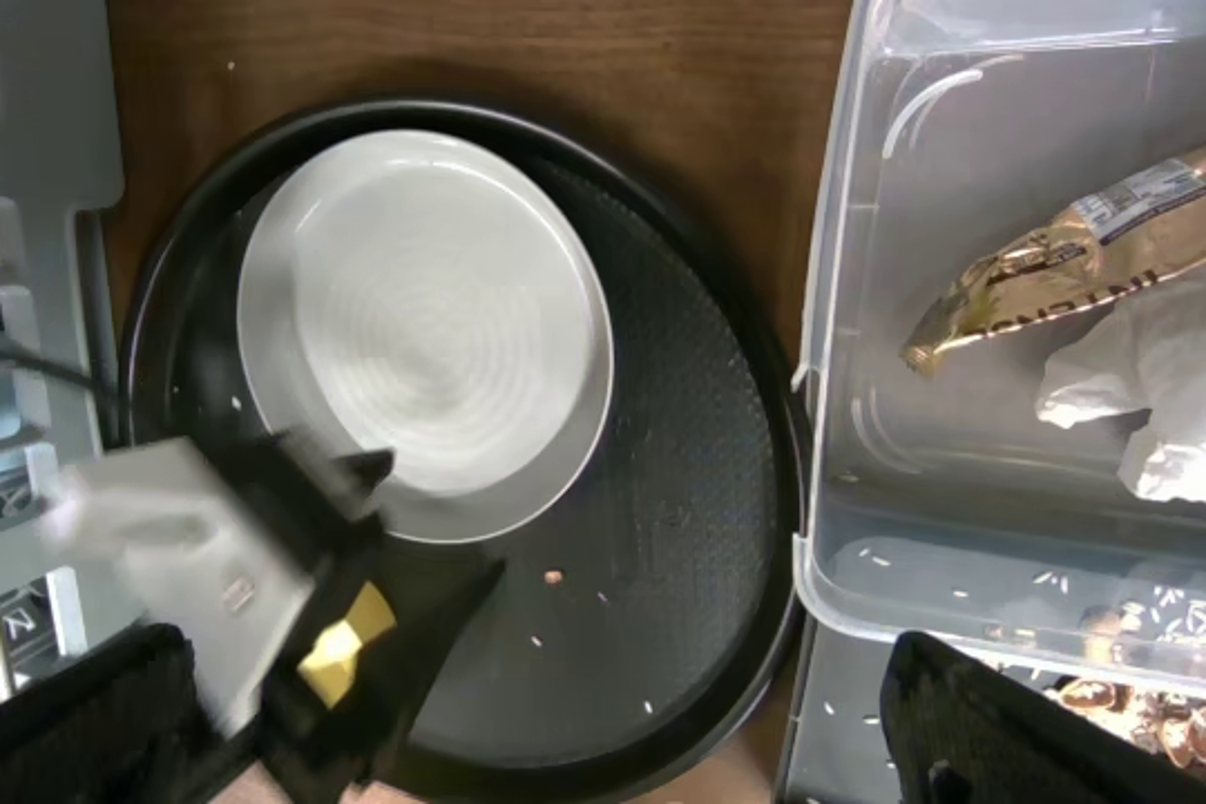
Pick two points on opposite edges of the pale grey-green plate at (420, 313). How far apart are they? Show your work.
Actual span ≈ 19.3 cm
Edge pixels: (274, 197), (586, 461)
Span in pixels = sqrt((586 - 274)^2 + (461 - 197)^2) = 409 px
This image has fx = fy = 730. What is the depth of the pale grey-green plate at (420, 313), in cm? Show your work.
Distance from the camera = focal length * actual span / span in pixels = 730 * 19.3 / 409 = 34.4 cm
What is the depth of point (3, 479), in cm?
35.4
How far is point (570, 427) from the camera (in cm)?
33.1
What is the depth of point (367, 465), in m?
0.287
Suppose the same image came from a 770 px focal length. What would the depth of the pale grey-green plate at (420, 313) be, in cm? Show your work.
Distance from the camera = focal length * actual span / span in pixels = 770 * 19.3 / 409 = 36.3 cm
